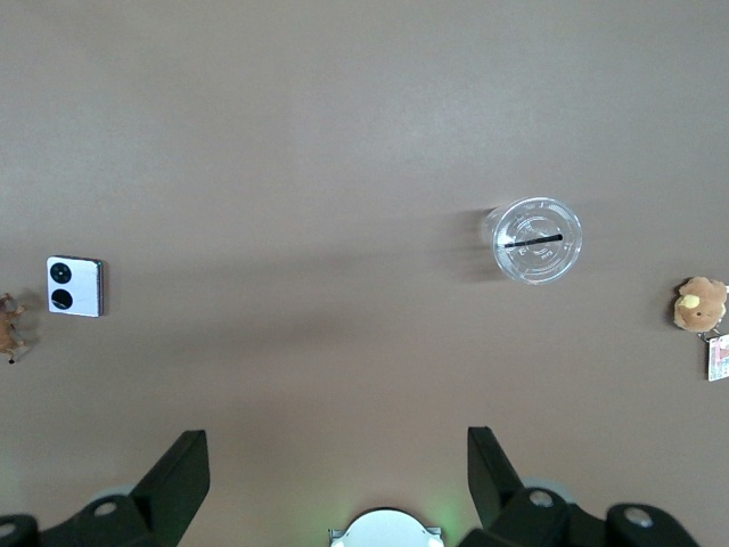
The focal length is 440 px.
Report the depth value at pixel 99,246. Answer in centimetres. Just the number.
64.7
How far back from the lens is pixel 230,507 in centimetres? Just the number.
73.5
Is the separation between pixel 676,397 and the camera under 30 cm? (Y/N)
N
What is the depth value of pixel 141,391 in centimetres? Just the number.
69.5
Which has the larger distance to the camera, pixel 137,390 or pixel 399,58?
pixel 137,390
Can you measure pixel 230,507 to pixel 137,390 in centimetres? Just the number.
25.1
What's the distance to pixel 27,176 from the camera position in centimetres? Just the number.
63.0
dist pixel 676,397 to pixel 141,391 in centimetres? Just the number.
82.9
